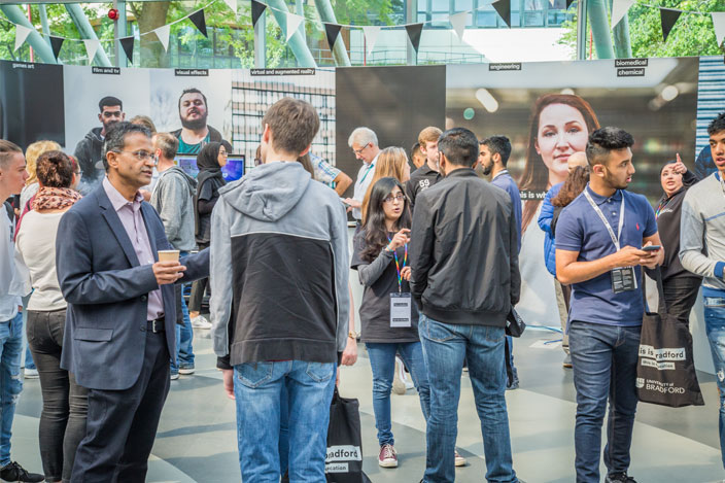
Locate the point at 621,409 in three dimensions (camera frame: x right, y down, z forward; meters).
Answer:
(1.24, 0.80, 3.47)

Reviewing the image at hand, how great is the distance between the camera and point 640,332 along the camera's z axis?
3336mm

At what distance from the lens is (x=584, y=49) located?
326 inches

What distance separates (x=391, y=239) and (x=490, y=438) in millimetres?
1243

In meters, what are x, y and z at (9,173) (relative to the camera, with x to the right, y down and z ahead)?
(-1.69, -0.33, 3.47)

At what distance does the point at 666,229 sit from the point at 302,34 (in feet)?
17.6

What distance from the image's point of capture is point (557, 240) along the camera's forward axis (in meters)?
3.41

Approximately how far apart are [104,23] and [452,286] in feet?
27.0

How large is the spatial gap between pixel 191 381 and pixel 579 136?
15.4 feet

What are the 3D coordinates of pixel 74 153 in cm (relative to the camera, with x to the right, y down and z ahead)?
(-356, -108, 897)

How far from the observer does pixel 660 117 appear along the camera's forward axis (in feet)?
24.4

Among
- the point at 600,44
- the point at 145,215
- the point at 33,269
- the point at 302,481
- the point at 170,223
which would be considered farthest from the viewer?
the point at 600,44

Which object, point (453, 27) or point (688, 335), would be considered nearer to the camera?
point (688, 335)

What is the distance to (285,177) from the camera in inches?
96.2

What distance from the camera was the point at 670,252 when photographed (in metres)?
5.40

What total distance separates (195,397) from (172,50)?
18.1 ft

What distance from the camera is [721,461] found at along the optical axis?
4.11 m

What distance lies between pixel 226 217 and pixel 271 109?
1.33 feet

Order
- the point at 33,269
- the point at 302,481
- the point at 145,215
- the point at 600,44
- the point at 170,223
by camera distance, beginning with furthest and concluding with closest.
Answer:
the point at 600,44
the point at 170,223
the point at 33,269
the point at 145,215
the point at 302,481

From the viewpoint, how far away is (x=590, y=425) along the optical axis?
10.9 ft

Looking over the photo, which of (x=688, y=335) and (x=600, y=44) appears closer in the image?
(x=688, y=335)

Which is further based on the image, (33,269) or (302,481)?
(33,269)

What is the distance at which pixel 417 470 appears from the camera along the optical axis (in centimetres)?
394
